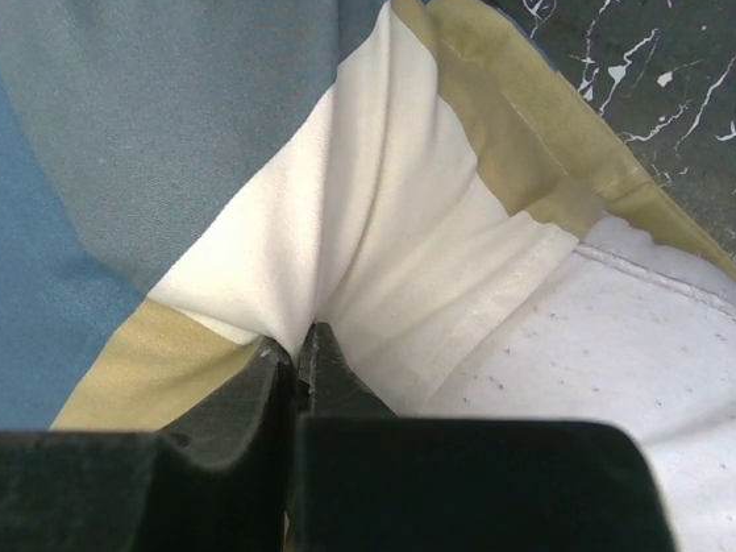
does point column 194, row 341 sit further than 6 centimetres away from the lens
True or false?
true
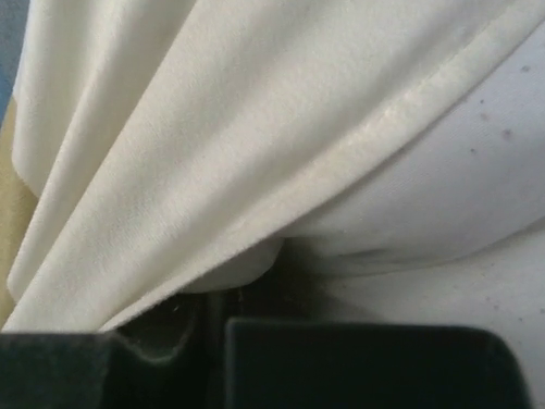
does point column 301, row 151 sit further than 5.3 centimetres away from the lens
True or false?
true
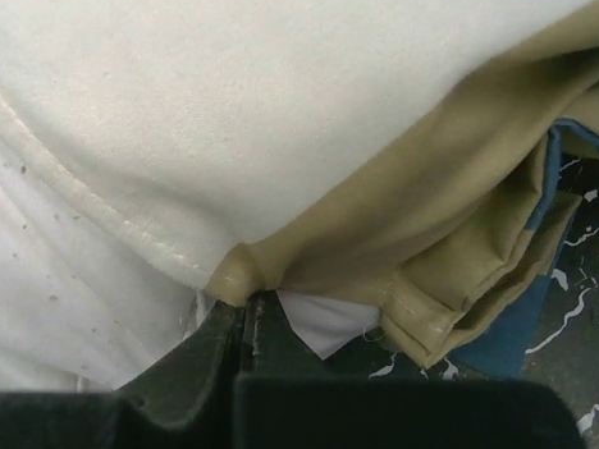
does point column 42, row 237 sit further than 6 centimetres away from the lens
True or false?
true
